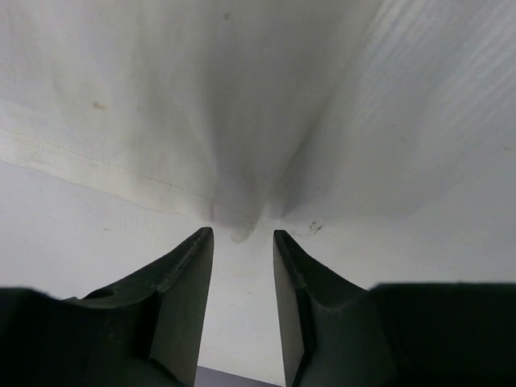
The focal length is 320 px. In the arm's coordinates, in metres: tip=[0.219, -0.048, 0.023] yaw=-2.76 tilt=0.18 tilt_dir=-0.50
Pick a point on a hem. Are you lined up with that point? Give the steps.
Hem: pixel (238, 229)
Where the gripper would land: (246, 216)
Error right in the picture: about -0.004 m
Error up in the picture: about -0.011 m
Picture right, in the arm's axes = (cos(yaw), sin(yaw)) = (cos(-2.76), sin(-2.76)) = (-0.928, -0.372)
Picture up, in the arm's axes = (-sin(yaw), cos(yaw)) = (0.372, -0.928)
Move = error right * picture right + error up * picture up = -0.004 * (-0.928, -0.372) + (-0.011) * (0.372, -0.928) = (0.000, 0.012) m
Goal = tip + move = (0.219, -0.048) + (0.000, 0.012) = (0.219, -0.036) m
Distance to move = sqrt(0.000^2 + 0.012^2) = 0.012 m
Lined up (within 0.02 m)? 0.012 < 0.02, so yes
